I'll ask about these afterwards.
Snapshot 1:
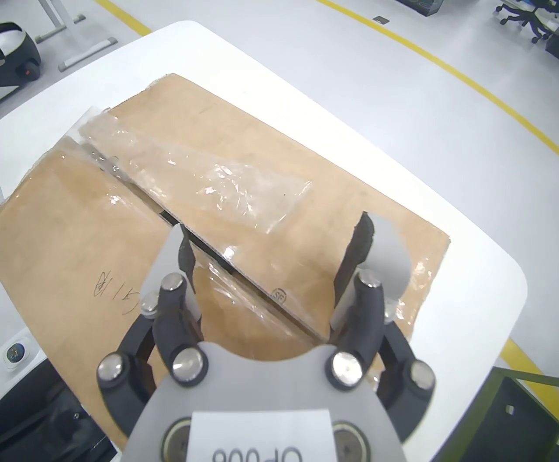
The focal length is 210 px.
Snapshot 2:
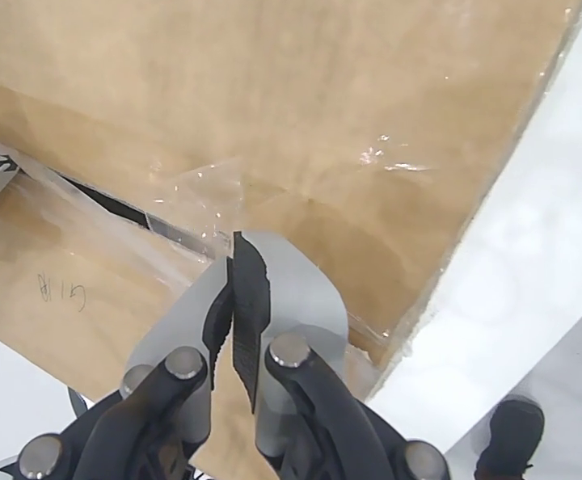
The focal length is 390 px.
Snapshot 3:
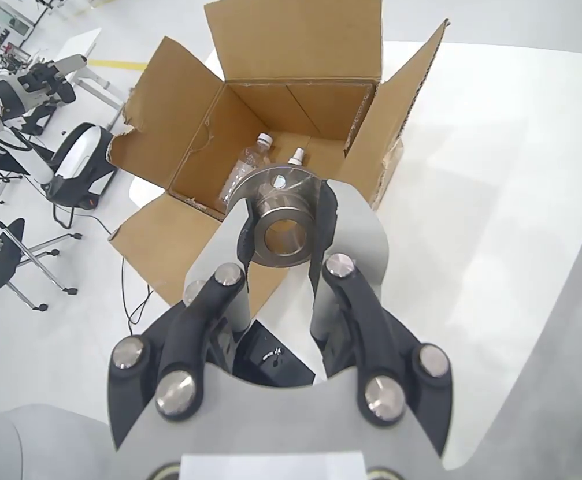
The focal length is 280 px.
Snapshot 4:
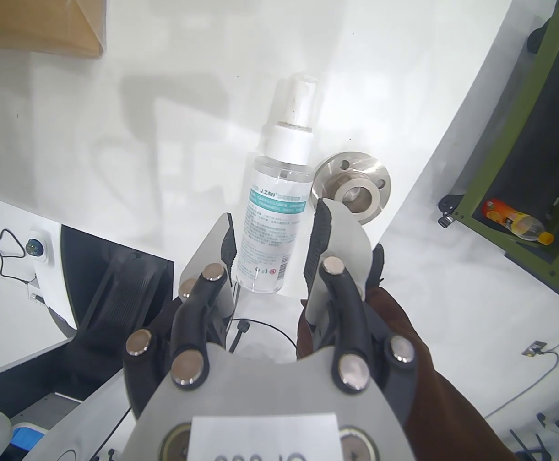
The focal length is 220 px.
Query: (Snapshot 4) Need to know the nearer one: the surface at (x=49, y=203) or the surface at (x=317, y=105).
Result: The surface at (x=317, y=105).
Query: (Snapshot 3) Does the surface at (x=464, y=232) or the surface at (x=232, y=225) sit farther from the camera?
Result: The surface at (x=464, y=232).
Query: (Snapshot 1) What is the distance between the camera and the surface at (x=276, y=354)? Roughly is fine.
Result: Approx. 12 cm.
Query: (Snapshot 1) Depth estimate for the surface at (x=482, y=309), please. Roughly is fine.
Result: Approx. 28 cm.
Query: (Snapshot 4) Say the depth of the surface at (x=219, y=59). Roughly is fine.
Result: Approx. 13 cm.
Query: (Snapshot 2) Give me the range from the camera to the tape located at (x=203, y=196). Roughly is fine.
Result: Approx. 16 cm.
